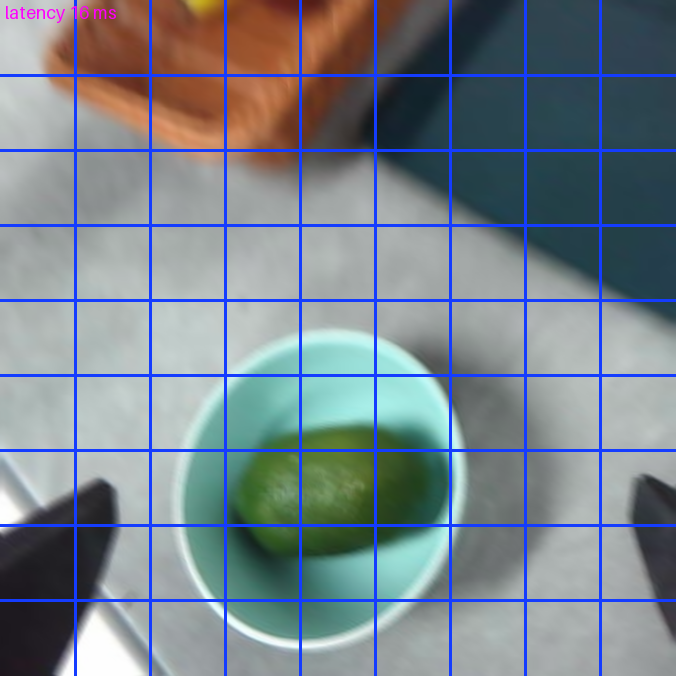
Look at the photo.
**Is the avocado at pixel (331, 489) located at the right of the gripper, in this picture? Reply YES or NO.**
NO

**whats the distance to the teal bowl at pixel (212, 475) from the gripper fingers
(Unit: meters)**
0.187 meters

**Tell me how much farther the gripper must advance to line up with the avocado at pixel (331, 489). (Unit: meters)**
0.124 meters

